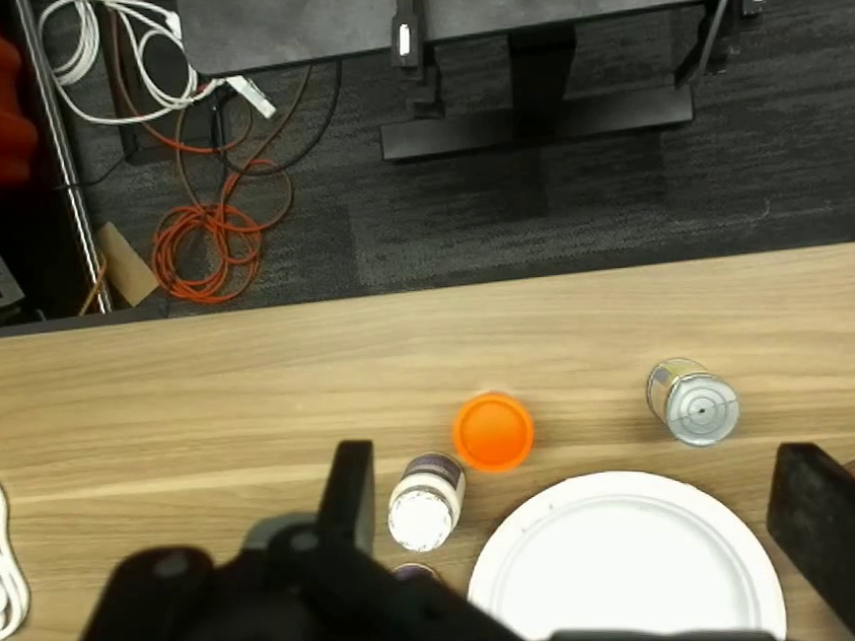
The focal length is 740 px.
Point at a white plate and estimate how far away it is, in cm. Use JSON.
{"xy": [623, 555], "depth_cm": 53.5}
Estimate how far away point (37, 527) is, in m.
0.593
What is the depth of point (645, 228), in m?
1.516
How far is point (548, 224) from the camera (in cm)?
154.5
